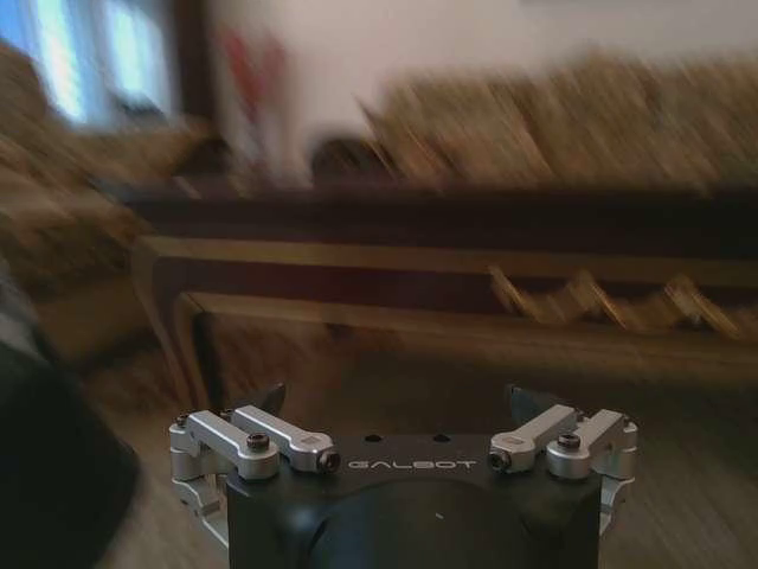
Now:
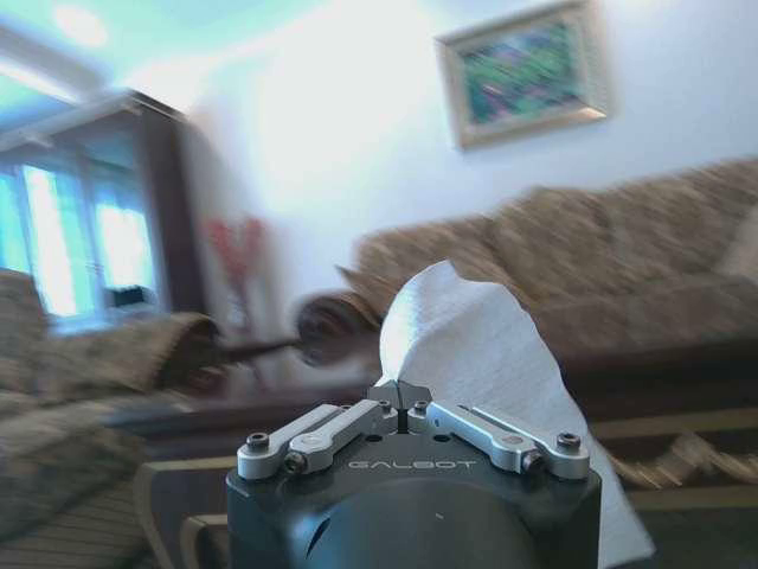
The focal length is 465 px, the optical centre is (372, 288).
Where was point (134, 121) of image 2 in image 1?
out of view
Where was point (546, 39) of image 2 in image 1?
out of view
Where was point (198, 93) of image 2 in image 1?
out of view
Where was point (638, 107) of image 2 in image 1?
out of view
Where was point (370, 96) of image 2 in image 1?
out of view
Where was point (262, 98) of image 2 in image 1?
out of view
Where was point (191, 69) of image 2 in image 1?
out of view
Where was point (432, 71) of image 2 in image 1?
out of view
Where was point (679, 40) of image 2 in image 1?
out of view
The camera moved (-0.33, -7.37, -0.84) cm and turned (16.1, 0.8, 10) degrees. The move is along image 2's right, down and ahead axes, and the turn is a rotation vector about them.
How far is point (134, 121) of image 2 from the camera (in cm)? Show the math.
In image 1: out of view, so can't triangulate
Depth ≈ 220.6 cm
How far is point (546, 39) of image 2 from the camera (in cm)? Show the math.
In image 1: out of view, so can't triangulate
Depth ≈ 188.9 cm
